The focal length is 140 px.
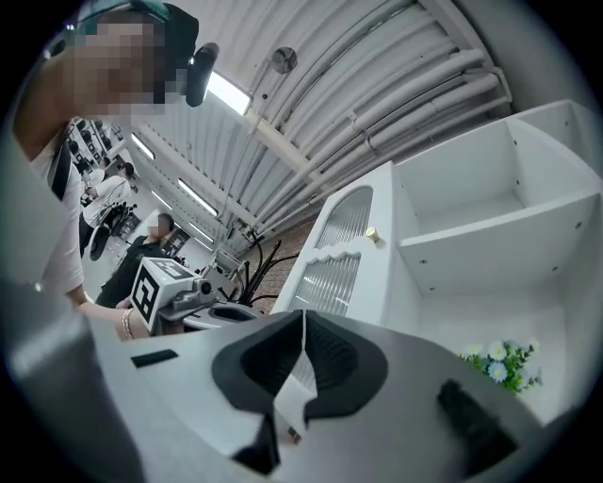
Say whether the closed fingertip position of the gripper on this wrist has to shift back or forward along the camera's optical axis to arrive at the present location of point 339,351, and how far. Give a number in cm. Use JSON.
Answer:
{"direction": "back", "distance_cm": 4.5}

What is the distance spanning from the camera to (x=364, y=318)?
16.9 centimetres

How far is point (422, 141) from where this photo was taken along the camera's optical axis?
0.68 m

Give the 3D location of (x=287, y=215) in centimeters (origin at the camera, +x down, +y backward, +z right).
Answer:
(-33.4, -192.8, -23.1)

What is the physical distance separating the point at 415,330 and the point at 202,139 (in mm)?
3168

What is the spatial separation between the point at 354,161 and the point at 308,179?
644 mm

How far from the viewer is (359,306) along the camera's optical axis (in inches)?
7.40

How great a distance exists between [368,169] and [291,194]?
3.336 feet

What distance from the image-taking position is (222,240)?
14.161 feet

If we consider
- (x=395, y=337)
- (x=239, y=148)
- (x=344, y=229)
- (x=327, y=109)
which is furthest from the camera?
(x=239, y=148)

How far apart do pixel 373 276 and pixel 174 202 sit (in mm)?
6193

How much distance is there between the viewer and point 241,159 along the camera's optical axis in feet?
6.32

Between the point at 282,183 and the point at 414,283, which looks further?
the point at 282,183

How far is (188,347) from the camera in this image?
4.0cm

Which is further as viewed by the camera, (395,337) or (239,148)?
(239,148)

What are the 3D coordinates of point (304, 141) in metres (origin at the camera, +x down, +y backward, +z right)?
(-1.090, -1.401, 0.002)

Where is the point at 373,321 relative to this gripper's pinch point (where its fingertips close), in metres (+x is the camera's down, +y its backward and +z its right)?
(0.051, -0.051, 0.095)

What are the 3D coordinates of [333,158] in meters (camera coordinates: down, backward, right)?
(-0.894, -1.413, 0.311)

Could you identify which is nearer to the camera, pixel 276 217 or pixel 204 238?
pixel 276 217

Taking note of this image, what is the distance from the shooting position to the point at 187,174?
7.992ft

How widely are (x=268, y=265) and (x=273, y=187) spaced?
5.798 ft

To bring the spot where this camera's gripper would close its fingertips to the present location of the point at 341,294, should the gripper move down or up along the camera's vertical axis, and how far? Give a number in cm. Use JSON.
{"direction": "down", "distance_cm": 4.5}

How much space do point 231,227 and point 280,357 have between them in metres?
3.89

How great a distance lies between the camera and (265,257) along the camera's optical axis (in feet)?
6.88

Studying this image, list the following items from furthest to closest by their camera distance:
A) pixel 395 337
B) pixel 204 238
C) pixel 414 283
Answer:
1. pixel 204 238
2. pixel 414 283
3. pixel 395 337

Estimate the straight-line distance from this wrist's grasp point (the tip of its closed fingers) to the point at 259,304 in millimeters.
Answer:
1318

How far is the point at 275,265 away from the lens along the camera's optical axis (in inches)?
61.56
